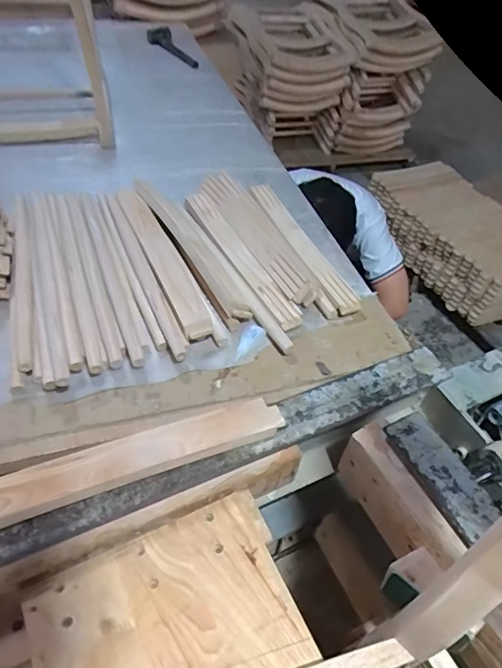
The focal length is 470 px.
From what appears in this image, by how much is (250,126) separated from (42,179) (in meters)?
0.553

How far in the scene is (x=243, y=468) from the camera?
550 millimetres

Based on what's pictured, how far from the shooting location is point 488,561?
1.115 feet

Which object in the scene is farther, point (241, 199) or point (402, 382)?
point (241, 199)

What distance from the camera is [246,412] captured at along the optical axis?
21.56 inches

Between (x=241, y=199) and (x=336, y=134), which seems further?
(x=336, y=134)

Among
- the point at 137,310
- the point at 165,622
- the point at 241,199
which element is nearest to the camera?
the point at 165,622

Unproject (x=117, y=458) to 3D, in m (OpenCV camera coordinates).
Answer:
(-0.140, 0.131, 0.489)

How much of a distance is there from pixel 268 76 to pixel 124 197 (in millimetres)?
1587

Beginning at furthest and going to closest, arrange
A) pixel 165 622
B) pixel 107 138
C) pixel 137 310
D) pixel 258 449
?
pixel 107 138
pixel 137 310
pixel 258 449
pixel 165 622

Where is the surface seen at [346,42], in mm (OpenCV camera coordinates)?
(460, -1414, 2256)

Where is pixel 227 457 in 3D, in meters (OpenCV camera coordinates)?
(-0.027, 0.141, 0.528)

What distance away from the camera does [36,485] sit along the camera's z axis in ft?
1.532

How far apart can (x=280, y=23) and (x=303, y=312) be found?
229.7 centimetres

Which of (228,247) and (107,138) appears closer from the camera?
(228,247)

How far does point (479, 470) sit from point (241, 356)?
1.171 feet

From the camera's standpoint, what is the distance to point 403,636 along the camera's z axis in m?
0.432

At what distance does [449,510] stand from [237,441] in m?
0.239

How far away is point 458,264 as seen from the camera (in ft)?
5.459

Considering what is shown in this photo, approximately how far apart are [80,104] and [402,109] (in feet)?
5.893

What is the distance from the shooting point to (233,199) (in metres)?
0.917

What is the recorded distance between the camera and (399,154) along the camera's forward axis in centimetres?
254.4

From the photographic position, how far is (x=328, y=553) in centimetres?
74.0
